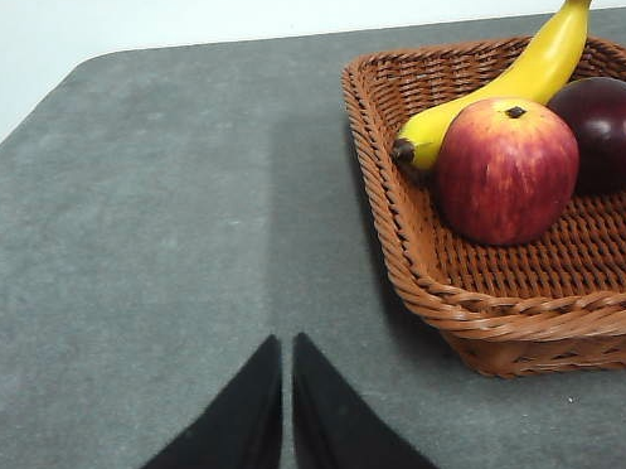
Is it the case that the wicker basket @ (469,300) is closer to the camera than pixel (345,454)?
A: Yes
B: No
B
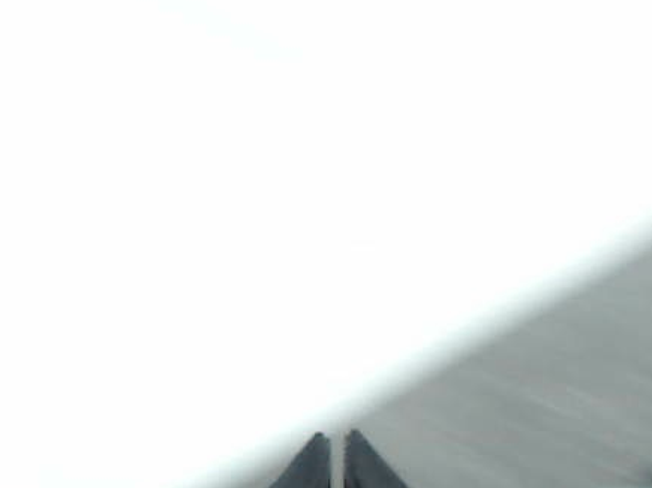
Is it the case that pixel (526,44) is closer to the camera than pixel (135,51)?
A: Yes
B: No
B
